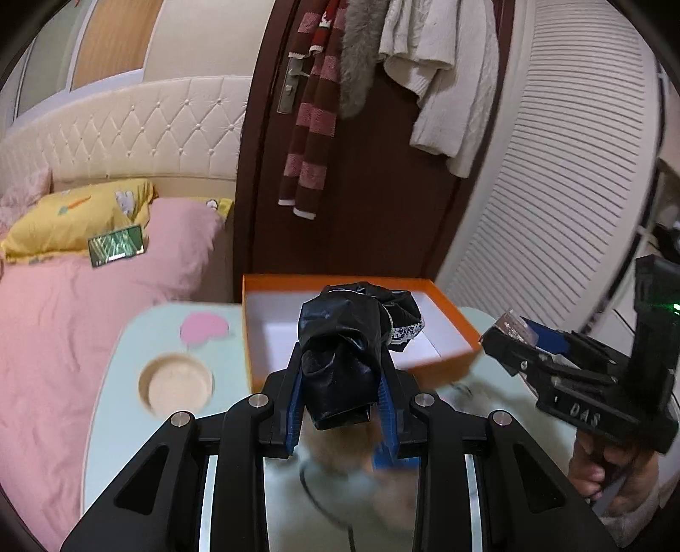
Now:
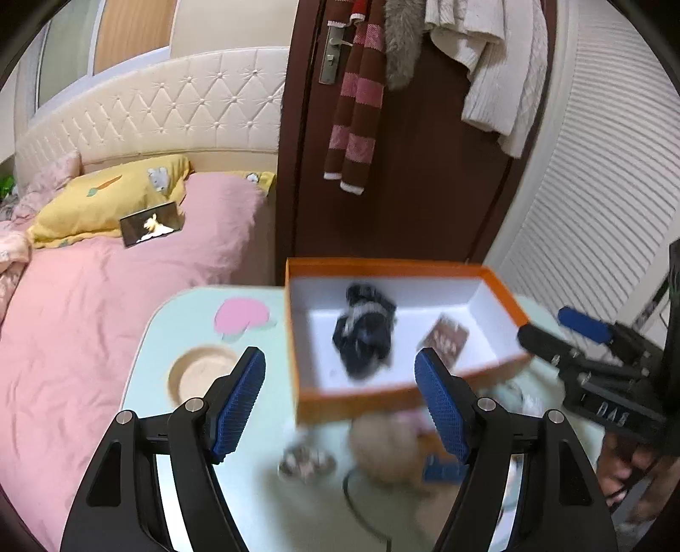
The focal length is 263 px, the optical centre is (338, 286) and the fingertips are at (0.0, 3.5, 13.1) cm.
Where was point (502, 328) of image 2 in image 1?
[444, 331]
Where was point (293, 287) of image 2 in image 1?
[250, 301]
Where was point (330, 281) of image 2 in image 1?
[285, 296]
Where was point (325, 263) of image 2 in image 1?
[280, 279]
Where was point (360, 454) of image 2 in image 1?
[313, 446]
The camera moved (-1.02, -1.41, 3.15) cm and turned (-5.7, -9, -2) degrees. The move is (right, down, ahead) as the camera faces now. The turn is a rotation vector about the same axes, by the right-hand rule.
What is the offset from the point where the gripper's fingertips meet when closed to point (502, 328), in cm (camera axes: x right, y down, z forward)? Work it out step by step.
In image 1: (444, 331)
Lens distortion: too large to triangulate
Estimated depth ≈ 25.1 cm
Right of the camera ≈ 18.4 cm
Down from the camera ≈ 4.8 cm
From the fingertips = (right, down, depth) − fingertips = (18.4, 4.8, 25.1) − (0.0, 3.5, 13.1) = (18.4, 1.3, 12.0) cm
If I closed now, would that point be between the fingertips? no
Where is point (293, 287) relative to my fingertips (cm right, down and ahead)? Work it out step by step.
In image 1: (250, 301)
Lens distortion: too large to triangulate
Estimated depth ≈ 23.7 cm
Right of the camera = (x − centre x) × depth / focal length = (293 − 338) × 23.7 / 263 = -4.1 cm
Down from the camera = (y − centre y) × depth / focal length = (287 − 286) × 23.7 / 263 = 0.1 cm
From the fingertips = (right, down, depth) − fingertips = (-4.1, 0.1, 23.7) − (0.0, 3.5, 13.1) = (-4.1, -3.4, 10.6) cm
If I closed now, would that point be between the fingertips? no
